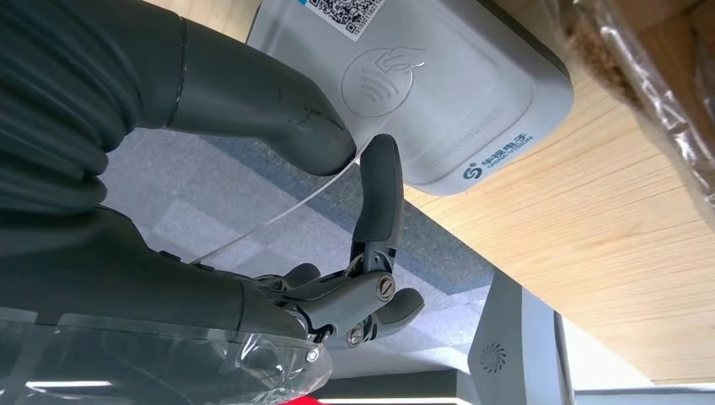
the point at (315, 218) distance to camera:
177.6 cm
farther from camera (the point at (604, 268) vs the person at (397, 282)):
no person visible
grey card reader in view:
yes
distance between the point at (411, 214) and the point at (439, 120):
146.2 cm
